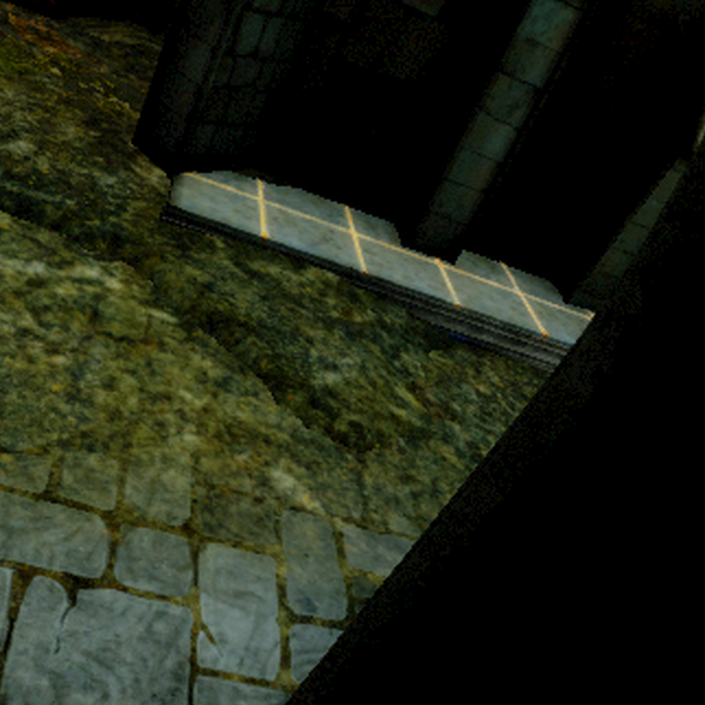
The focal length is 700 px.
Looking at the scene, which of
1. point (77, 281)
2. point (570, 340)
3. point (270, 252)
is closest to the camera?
point (77, 281)

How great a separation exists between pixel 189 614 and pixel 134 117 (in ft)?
21.0

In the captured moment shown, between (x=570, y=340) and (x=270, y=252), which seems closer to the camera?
(x=270, y=252)

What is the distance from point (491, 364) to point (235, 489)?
13.5 feet

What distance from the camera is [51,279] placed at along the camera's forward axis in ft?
18.3

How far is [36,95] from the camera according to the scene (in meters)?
7.65

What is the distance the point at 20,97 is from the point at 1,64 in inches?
26.5

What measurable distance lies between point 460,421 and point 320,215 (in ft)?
10.3

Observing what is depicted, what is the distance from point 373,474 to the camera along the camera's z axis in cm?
539

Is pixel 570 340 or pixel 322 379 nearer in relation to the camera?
pixel 322 379

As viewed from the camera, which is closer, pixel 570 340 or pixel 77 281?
pixel 77 281

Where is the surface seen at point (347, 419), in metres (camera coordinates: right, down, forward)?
(-0.05, 0.56, 5.71)

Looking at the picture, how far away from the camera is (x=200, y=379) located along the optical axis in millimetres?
5371

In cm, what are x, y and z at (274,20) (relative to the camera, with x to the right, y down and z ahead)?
(-82, -318, 757)

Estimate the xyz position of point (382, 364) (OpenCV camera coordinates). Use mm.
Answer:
(254, 153, 6742)

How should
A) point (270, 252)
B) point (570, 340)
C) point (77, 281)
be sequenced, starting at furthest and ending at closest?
1. point (570, 340)
2. point (270, 252)
3. point (77, 281)

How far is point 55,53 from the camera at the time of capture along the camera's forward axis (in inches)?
342

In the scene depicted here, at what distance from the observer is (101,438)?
4362 mm

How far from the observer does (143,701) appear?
303cm

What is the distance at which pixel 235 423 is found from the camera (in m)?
5.13

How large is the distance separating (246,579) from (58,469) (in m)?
1.32

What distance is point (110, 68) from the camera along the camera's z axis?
9.04 m

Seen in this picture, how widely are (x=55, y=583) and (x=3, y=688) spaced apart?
0.65 m
